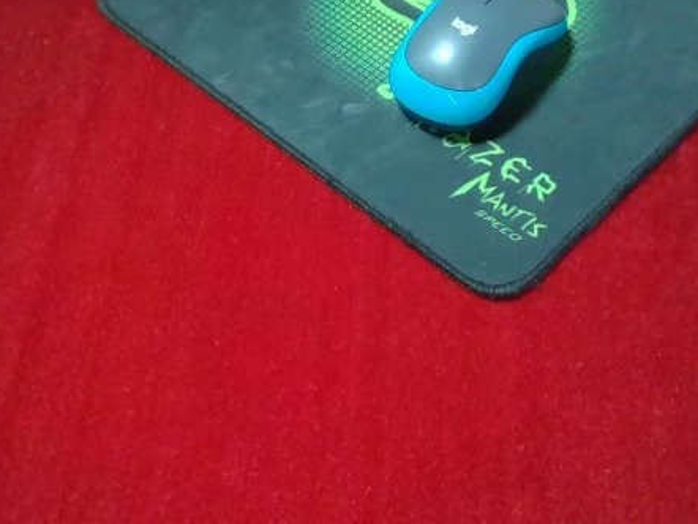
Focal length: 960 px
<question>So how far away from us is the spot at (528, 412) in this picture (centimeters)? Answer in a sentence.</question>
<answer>I'd say 37.3 centimeters.</answer>
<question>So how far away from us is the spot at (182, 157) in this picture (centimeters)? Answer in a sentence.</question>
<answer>I'd say 44.5 centimeters.</answer>
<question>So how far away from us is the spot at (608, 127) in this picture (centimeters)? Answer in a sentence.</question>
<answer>I'd say 44.7 centimeters.</answer>
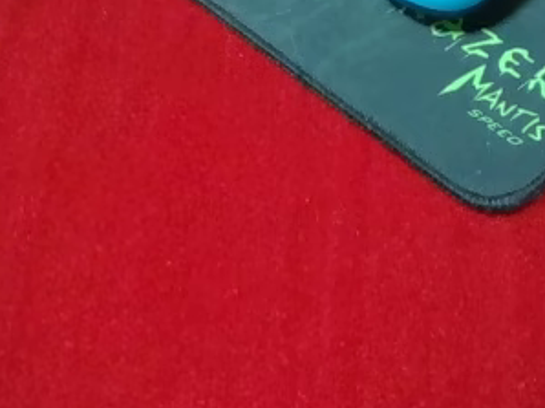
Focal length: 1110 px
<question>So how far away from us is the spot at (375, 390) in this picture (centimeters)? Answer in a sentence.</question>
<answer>I'd say 36.4 centimeters.</answer>
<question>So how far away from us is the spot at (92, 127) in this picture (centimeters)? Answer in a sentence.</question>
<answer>I'd say 42.6 centimeters.</answer>
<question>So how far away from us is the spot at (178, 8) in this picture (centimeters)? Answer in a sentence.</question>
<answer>I'd say 45.5 centimeters.</answer>
